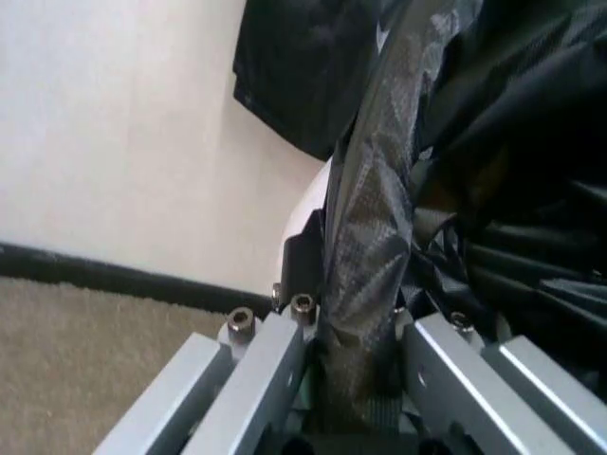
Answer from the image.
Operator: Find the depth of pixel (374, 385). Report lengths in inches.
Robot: 3.3
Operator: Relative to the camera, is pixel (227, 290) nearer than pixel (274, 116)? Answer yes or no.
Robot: No
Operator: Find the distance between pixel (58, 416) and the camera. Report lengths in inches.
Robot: 15.9
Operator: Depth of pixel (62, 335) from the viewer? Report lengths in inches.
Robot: 17.8
